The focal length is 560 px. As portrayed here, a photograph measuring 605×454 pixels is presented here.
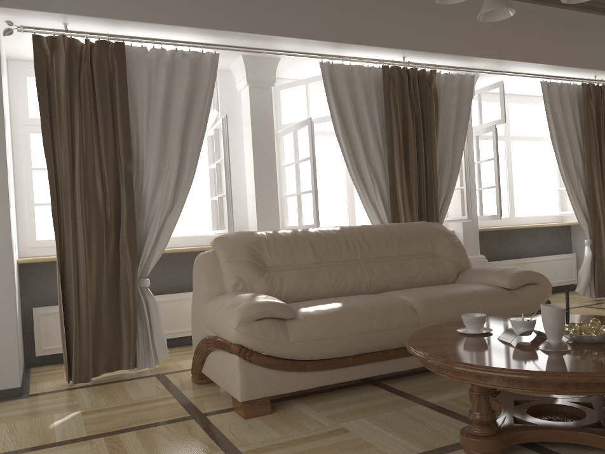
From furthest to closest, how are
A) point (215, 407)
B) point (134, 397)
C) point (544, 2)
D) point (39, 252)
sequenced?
point (544, 2) → point (39, 252) → point (134, 397) → point (215, 407)

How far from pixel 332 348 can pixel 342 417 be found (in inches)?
14.0

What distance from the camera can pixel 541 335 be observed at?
7.44ft

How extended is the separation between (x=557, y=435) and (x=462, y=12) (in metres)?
3.84

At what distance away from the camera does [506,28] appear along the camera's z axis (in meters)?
5.06

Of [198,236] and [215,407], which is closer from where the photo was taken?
[215,407]

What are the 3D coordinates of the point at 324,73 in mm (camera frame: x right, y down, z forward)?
(174, -1212, 4464)

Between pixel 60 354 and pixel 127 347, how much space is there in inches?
33.7

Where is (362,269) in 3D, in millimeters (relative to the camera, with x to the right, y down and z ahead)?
(382, 273, 3573)

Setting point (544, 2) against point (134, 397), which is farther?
point (544, 2)

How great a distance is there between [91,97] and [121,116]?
8.5 inches

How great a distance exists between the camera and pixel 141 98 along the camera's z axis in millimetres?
3855

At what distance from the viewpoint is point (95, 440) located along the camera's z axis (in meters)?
2.51

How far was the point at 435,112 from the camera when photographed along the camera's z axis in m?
4.83

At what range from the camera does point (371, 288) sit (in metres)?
3.58

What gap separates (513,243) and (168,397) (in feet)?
14.5

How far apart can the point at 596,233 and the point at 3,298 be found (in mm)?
5252

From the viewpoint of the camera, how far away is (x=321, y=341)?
2.81 meters

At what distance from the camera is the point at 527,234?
6.31 meters

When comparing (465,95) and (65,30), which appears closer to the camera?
(65,30)

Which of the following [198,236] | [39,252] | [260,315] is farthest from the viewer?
[198,236]

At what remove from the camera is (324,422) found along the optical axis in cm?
256

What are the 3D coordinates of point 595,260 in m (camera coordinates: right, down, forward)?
(2.96, 0.34, 5.64)
